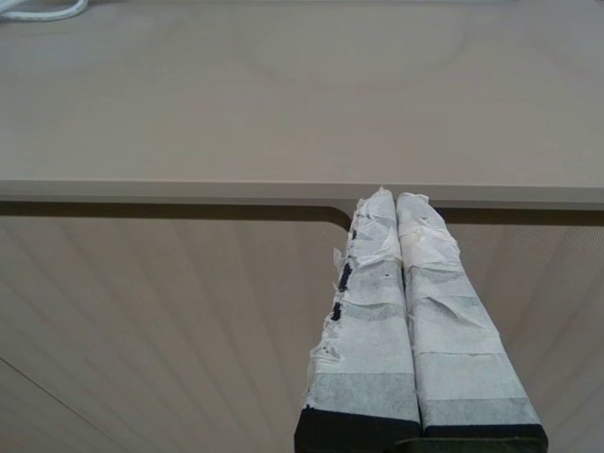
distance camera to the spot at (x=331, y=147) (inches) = 12.7
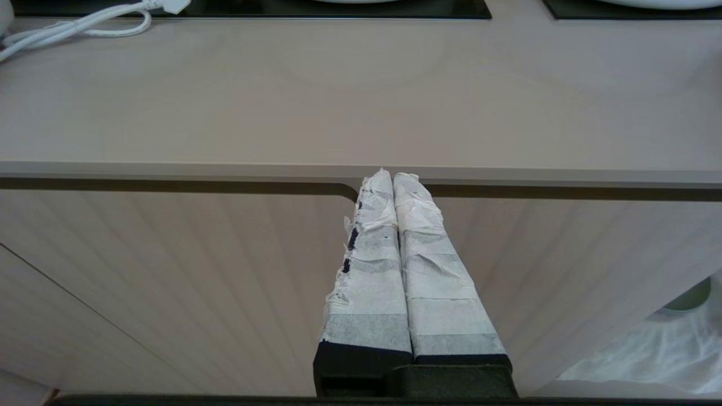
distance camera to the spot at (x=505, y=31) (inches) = 17.4
